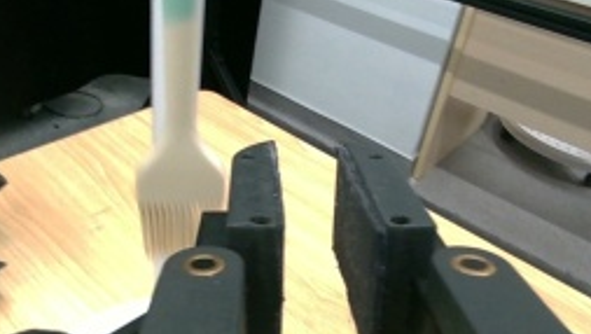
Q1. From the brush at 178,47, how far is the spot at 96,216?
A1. My estimate is 38.7 centimeters.

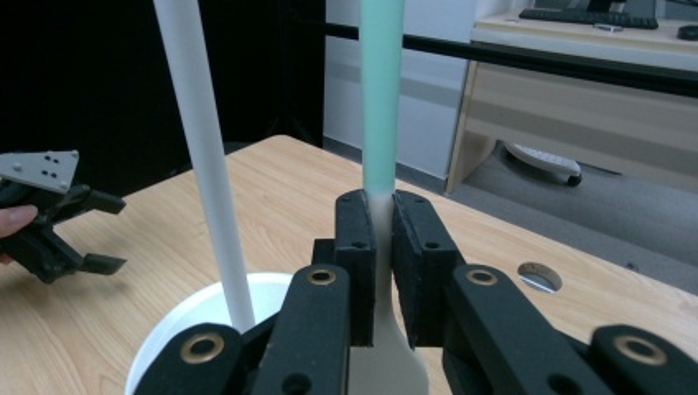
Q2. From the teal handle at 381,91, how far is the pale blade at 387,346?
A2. My estimate is 8.0 centimeters.

